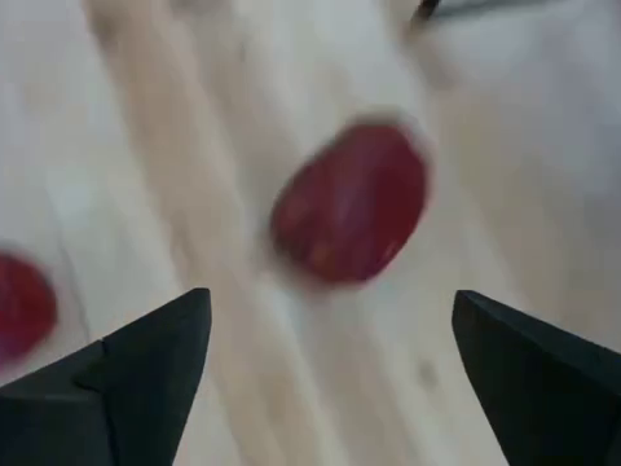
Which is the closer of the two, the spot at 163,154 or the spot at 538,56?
The spot at 163,154.
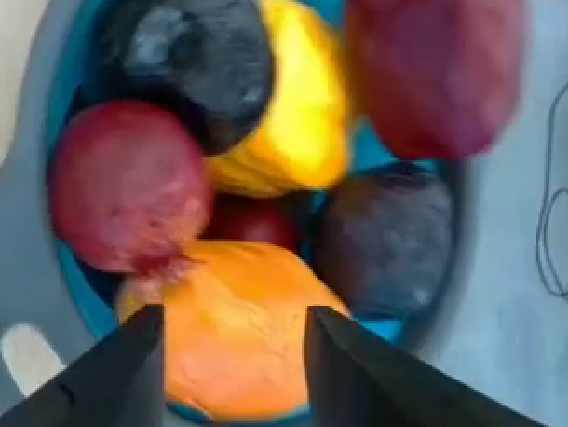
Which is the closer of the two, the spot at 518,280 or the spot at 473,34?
The spot at 473,34.
